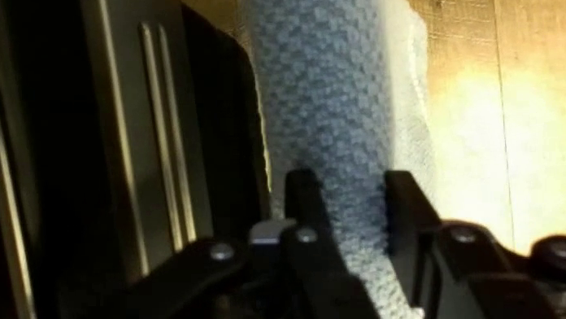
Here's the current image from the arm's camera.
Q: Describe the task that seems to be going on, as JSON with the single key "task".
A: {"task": "gripping or handling a textured cloth"}
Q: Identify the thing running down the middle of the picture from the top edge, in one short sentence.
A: It is a light blue textured cloth that looks like a towel.
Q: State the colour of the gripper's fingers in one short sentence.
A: The gripper's fingers are black.
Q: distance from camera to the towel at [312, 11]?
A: 16.7 cm.
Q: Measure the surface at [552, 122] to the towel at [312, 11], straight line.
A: 93.4 cm.
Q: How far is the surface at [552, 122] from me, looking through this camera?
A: 99.8 cm.
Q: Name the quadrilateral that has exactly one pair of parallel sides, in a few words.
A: A trapezoid (or trapezium)
